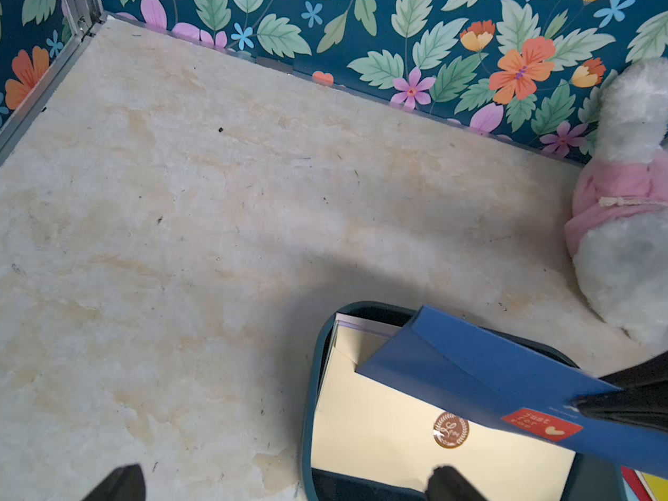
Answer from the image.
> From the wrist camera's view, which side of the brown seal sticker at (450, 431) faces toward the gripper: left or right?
left
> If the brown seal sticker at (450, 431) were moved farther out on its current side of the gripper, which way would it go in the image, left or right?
right
